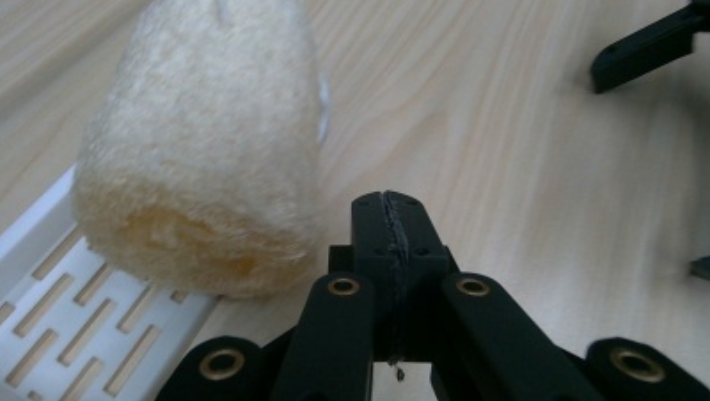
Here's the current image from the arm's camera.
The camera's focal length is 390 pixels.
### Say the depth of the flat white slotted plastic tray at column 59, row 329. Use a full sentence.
In camera coordinates, the flat white slotted plastic tray at column 59, row 329 has a depth of 123 millimetres.

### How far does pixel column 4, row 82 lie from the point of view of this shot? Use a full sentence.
In camera coordinates, pixel column 4, row 82 has a depth of 165 millimetres.

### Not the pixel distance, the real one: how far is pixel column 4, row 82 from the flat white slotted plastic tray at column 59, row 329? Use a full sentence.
The distance of pixel column 4, row 82 from the flat white slotted plastic tray at column 59, row 329 is about 118 millimetres.

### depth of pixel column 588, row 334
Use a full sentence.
Judging by eye, pixel column 588, row 334 is 141 millimetres from the camera.

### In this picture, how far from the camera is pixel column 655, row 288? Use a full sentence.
The distance between the lens and pixel column 655, row 288 is 152 millimetres.

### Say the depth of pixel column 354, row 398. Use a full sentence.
Pixel column 354, row 398 has a depth from the camera of 48 millimetres.

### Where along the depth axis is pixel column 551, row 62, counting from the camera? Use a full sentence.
In camera coordinates, pixel column 551, row 62 has a depth of 204 millimetres.

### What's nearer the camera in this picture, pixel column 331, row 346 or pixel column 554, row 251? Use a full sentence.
Of the two, pixel column 331, row 346 and pixel column 554, row 251, the one nearest the camera is pixel column 331, row 346.

